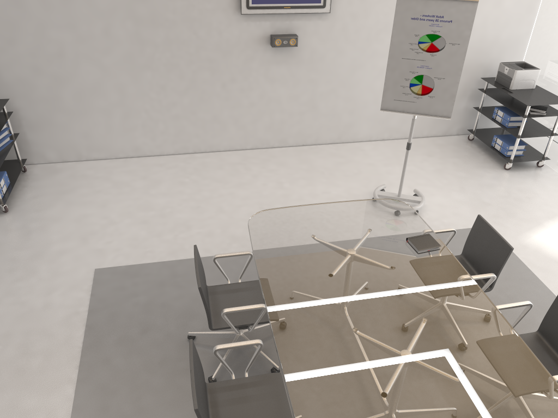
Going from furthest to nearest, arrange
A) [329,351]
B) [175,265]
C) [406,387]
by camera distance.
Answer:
[175,265]
[329,351]
[406,387]

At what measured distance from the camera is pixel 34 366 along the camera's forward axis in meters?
3.34

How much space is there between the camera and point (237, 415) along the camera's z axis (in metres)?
2.60

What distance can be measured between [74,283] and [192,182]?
6.15 feet

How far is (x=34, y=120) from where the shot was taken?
5470mm

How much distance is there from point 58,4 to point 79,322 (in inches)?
128

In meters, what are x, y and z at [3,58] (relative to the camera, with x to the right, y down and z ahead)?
(-2.88, -1.58, 5.06)

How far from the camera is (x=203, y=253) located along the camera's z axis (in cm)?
442

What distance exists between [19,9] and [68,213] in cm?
210

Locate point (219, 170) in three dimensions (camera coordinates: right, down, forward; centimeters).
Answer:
(-71, -46, 575)

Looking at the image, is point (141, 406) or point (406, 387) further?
point (141, 406)

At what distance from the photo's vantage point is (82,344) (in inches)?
138

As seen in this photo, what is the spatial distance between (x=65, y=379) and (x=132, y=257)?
4.31ft

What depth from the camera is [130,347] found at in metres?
3.49

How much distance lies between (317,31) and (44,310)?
160 inches

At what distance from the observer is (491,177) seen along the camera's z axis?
18.9ft

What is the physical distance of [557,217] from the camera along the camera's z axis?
507 centimetres

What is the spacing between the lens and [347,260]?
10.7 ft

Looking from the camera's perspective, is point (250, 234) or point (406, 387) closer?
point (406, 387)

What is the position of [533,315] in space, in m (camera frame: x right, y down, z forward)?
(2.04, 0.85, 3.87)

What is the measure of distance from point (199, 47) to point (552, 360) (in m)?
4.48

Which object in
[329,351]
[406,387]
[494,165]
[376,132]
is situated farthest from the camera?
[376,132]

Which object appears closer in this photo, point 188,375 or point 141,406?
point 141,406
